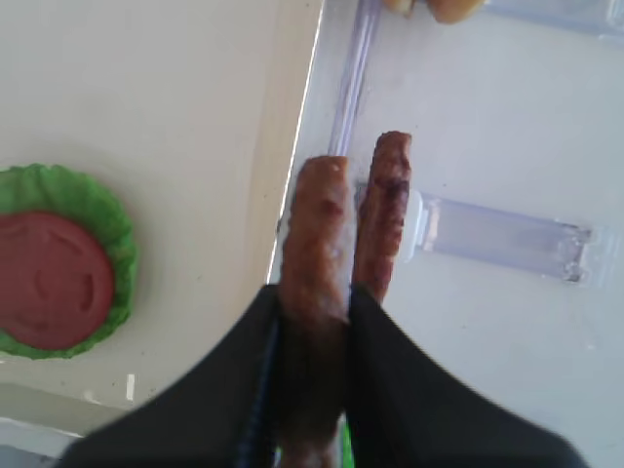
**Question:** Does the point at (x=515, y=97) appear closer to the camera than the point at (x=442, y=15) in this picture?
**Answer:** No

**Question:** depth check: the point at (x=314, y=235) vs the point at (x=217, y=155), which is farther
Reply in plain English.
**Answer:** The point at (x=217, y=155) is further away.

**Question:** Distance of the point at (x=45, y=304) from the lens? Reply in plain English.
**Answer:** I'd say 28.1 cm.

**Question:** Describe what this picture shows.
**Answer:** Seen from above, two long brown sausage-like items are near the dark, blurry gripper at the bottom, with a red tomato slice on green lettuce to the left and clear plastic pieces on a pale surface to the right.

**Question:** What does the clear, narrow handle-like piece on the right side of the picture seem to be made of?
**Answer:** Clear plastic

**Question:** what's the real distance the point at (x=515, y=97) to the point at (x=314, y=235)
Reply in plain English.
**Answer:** Around 23.0 cm, point to point.

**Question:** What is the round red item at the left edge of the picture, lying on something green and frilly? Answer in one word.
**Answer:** Tomato

